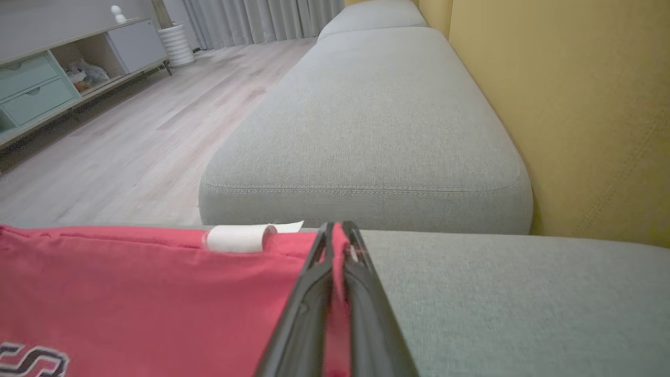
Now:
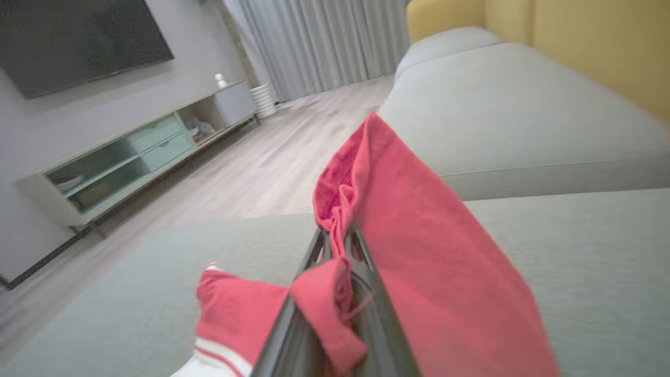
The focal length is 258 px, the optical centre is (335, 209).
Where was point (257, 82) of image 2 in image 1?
[170, 22]
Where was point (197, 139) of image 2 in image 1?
[83, 87]
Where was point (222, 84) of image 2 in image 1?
[120, 18]
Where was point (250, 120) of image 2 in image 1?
[160, 67]
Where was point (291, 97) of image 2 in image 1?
[214, 45]
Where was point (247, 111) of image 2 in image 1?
[153, 56]
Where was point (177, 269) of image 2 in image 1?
out of view
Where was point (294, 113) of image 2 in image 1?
[214, 65]
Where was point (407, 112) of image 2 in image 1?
[289, 97]
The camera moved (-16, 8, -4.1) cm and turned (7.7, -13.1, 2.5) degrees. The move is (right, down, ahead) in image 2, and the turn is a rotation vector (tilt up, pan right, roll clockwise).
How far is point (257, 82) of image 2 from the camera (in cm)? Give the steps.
Same point in image 1: (170, 22)
Lens distortion: too large to triangulate
Estimated depth ≈ 308.2 cm
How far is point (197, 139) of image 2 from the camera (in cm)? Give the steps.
Same point in image 1: (83, 87)
Lens distortion: too large to triangulate
Estimated depth ≈ 231.7 cm
